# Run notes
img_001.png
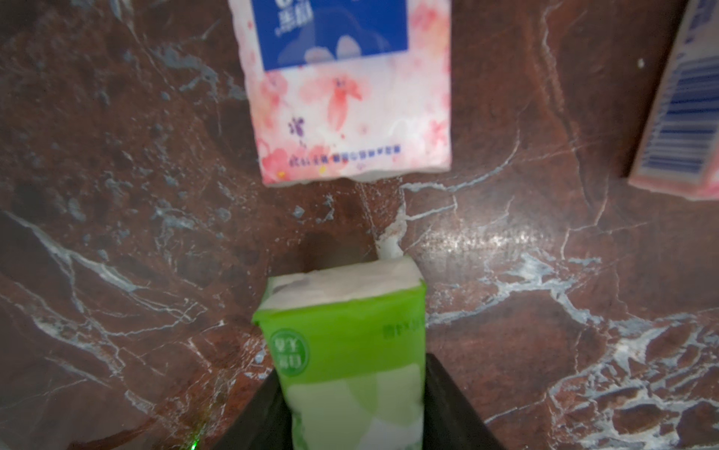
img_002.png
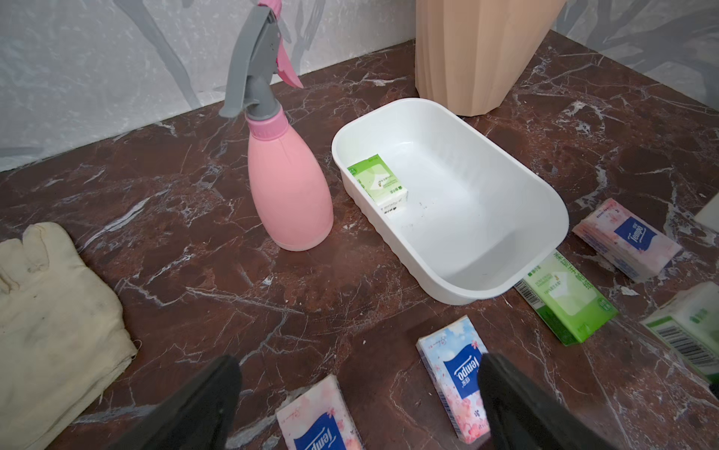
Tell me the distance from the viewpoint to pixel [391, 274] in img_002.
28.5 cm
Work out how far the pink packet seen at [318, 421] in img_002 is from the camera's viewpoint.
19.3 cm
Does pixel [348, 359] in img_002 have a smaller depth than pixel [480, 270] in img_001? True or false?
false
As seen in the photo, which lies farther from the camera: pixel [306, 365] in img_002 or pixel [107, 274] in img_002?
pixel [107, 274] in img_002
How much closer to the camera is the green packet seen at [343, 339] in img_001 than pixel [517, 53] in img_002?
26.3 cm
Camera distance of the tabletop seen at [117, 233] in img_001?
10.3 cm
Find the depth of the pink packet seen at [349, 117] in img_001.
5.9 cm
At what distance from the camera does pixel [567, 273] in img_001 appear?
10.4 cm
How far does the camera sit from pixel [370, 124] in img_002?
33.2 cm
